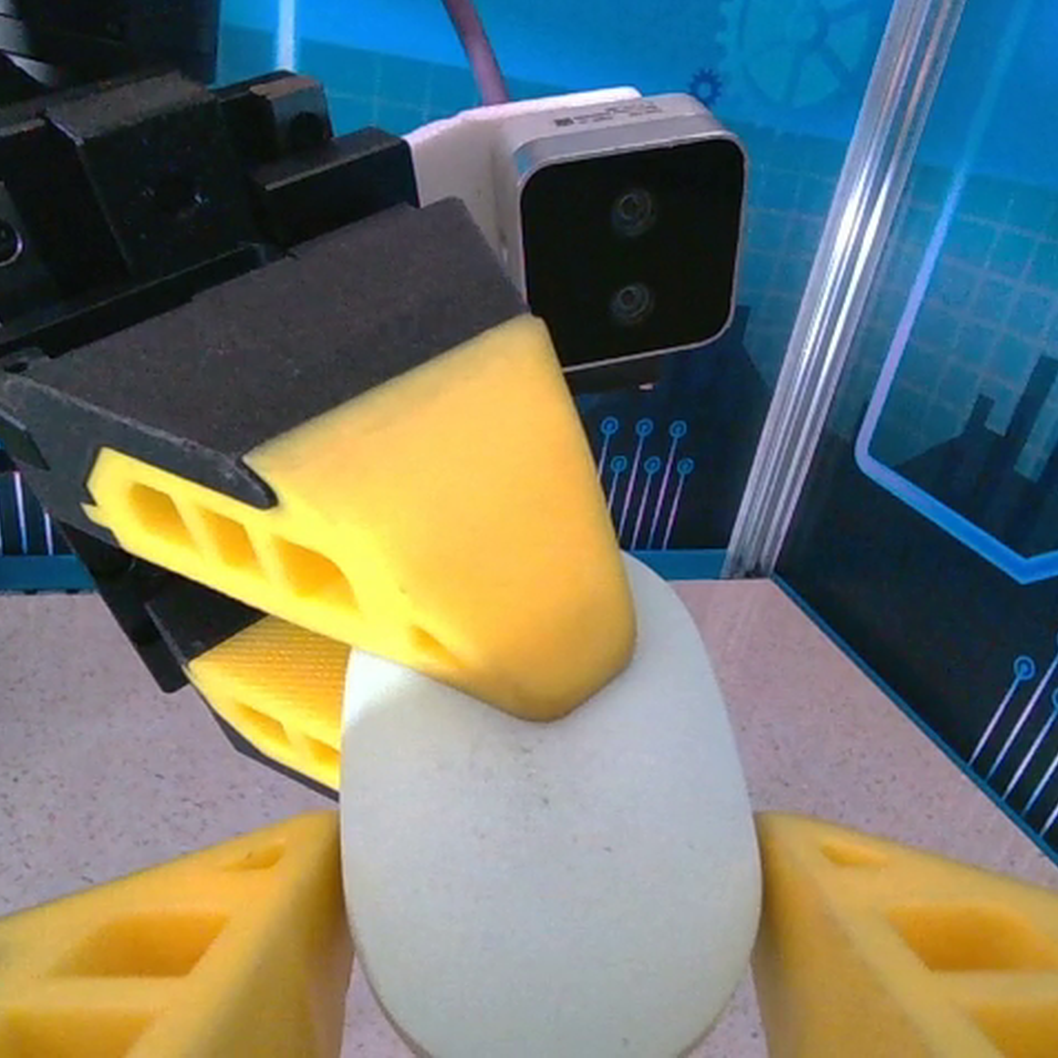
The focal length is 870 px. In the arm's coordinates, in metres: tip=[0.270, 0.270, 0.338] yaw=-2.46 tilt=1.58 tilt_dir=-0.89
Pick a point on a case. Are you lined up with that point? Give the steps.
Case: at (547, 879)
Where the gripper would land, going straight down: (551, 857)
Offset right in the image ≈ -0.002 m
Offset up in the image ≈ -0.010 m
Image right, in the arm's axes = (cos(yaw), sin(yaw)) = (cos(-2.46), sin(-2.46)) = (-0.777, -0.630)
Image up, in the arm's axes = (-sin(yaw), cos(yaw)) = (0.630, -0.777)
Move = offset right × image right + offset up × image up = -0.002 × (-0.777, -0.630) + (-0.010) × (0.630, -0.777) = (-0.005, 0.009) m
New position = tip + move = (0.270, 0.270) + (-0.005, 0.009) = (0.265, 0.279) m
Length of the move = √((-0.005)² + 0.009²) = 0.010 m
Lined up (within 0.02 m)? 0.010 < 0.02, so yes
